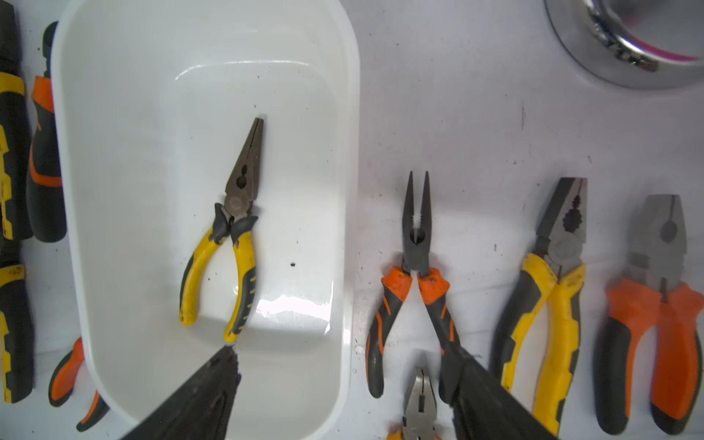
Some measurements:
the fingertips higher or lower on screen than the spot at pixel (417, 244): lower
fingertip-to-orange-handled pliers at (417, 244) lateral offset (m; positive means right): 0.052
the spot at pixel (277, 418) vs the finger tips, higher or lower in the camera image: lower
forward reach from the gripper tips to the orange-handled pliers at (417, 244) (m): 0.085
